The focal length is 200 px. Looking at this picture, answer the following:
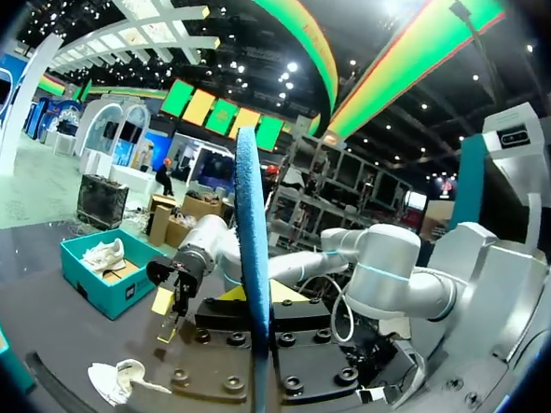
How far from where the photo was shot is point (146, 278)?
578 millimetres

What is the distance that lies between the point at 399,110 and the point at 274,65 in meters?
3.99

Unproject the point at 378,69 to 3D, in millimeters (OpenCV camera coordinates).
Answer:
(2287, -3045, 3157)

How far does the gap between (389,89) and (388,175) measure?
3.02 meters

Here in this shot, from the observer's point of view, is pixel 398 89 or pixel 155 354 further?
pixel 398 89

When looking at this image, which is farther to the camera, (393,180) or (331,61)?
(331,61)

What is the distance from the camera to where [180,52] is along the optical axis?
4383 millimetres

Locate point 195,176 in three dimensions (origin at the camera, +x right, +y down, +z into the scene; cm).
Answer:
(-280.8, -105.4, 649.2)

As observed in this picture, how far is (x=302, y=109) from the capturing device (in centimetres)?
660.4

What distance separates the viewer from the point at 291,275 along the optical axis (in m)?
0.52

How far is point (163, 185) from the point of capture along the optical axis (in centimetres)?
463.2

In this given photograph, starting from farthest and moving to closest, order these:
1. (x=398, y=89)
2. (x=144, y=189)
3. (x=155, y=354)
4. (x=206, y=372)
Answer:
(x=144, y=189) → (x=398, y=89) → (x=155, y=354) → (x=206, y=372)

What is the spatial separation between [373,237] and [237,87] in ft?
25.83

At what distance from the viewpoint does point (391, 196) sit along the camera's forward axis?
7.464 ft

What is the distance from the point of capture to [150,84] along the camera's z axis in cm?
580.8

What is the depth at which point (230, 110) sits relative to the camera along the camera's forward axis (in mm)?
6588

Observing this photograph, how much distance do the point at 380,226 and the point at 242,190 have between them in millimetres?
342

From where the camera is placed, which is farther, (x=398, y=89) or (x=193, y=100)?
(x=193, y=100)

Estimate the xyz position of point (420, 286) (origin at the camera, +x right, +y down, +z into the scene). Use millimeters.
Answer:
(290, 159, 292)

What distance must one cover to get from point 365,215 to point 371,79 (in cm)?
348.7

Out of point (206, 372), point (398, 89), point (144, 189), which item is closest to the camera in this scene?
point (206, 372)

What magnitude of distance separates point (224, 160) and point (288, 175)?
4473 mm

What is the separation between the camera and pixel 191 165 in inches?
253.35
